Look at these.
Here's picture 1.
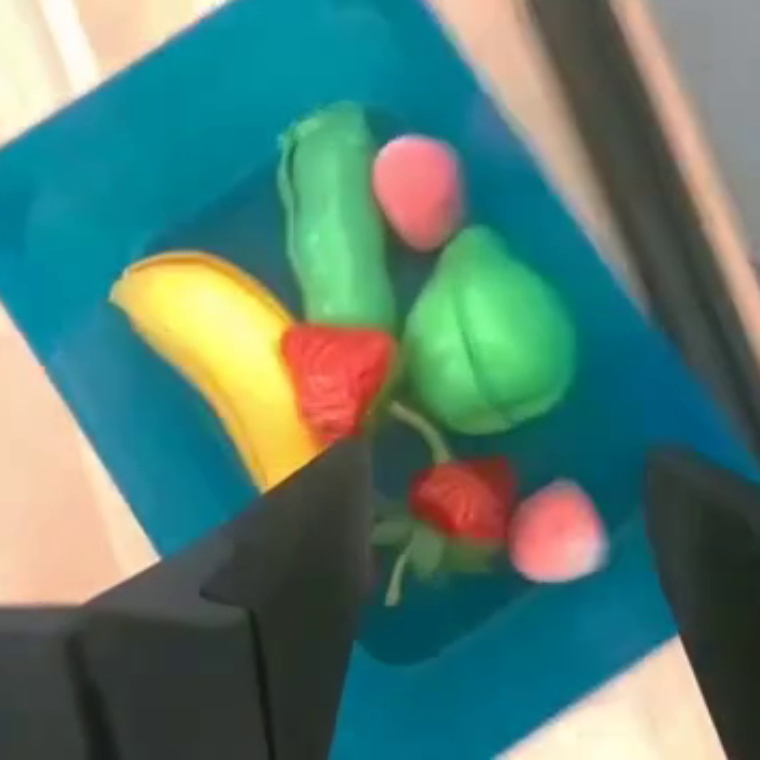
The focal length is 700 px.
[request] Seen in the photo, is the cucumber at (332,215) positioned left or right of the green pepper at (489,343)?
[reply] left
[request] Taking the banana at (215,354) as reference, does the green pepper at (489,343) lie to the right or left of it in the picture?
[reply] right
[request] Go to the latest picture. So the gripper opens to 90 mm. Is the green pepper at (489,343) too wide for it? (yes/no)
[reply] no
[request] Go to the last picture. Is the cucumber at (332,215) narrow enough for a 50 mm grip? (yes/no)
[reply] yes
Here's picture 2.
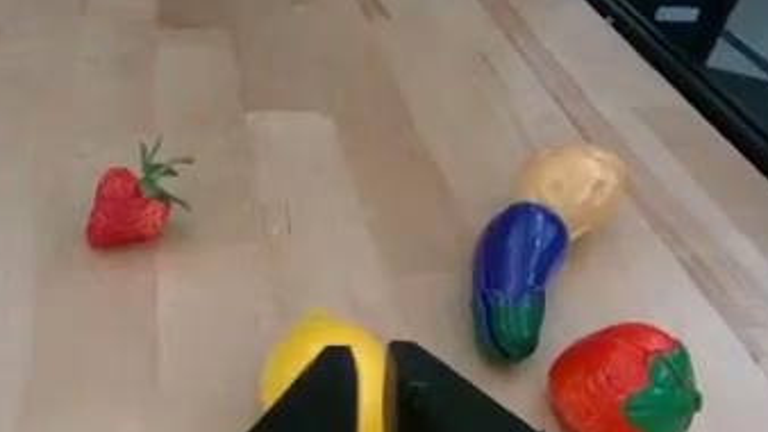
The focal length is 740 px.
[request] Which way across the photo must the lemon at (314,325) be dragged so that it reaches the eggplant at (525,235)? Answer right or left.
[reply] right
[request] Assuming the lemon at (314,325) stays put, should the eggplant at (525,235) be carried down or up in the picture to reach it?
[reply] down
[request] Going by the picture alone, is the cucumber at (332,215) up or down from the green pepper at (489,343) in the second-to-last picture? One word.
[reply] up
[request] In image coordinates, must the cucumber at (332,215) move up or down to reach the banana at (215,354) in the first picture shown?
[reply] down
